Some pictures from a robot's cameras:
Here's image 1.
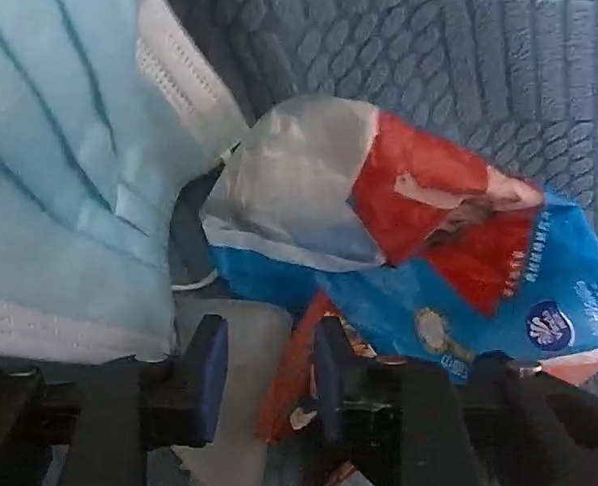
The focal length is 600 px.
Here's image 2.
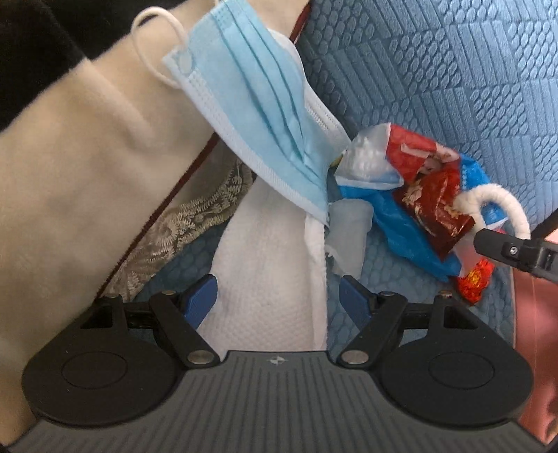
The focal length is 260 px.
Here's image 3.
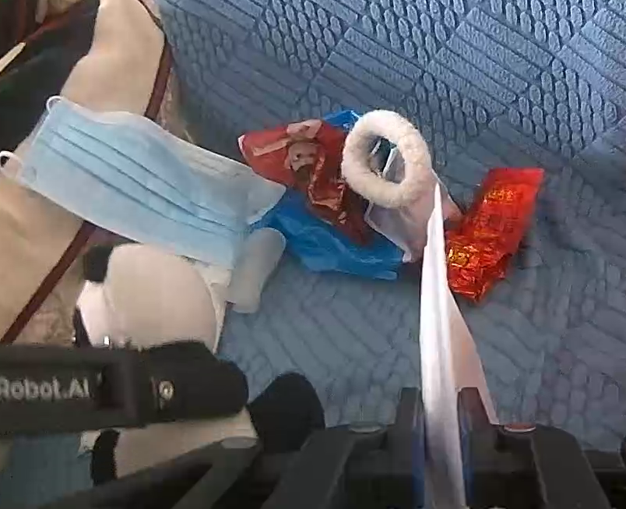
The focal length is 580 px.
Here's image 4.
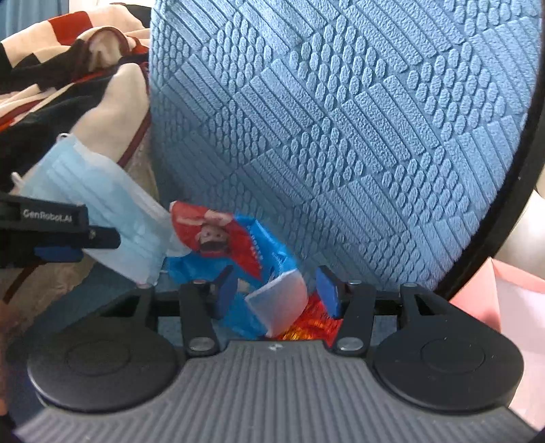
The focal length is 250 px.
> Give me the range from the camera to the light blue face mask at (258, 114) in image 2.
0.13 meters, roughly.
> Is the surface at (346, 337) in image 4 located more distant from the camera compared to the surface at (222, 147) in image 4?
No
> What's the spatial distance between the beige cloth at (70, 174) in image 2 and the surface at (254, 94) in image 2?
About 0.10 meters, straight-line.
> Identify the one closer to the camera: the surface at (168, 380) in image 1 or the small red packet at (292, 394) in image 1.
It looks like the surface at (168, 380) in image 1 is nearer.
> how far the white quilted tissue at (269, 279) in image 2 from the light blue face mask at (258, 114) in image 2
Somewhere around 0.10 meters.
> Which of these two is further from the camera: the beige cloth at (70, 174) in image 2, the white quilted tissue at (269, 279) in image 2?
The white quilted tissue is deeper.
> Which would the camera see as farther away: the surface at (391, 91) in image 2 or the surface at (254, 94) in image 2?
That would be the surface at (391, 91) in image 2.
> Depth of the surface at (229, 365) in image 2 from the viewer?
Roughly 0.06 meters from the viewpoint.
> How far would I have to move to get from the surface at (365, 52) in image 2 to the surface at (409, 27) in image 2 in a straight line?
It's about 0.05 meters.
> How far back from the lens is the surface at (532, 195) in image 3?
I'd estimate 0.33 meters.
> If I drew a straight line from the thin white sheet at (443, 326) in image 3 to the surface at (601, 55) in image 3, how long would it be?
Straight line: 0.25 meters.
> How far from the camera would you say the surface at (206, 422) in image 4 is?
That's 0.03 meters.
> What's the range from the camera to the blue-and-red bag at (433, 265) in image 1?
Somewhere near 0.20 meters.
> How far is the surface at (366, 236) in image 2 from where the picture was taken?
The camera is 0.21 meters from the surface at (366, 236) in image 2.
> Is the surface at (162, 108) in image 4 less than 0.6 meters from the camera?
Yes
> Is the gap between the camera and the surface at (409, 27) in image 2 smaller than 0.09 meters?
No
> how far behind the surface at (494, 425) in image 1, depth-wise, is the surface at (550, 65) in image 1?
0.13 meters, approximately.
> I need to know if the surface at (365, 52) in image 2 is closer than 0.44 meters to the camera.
Yes
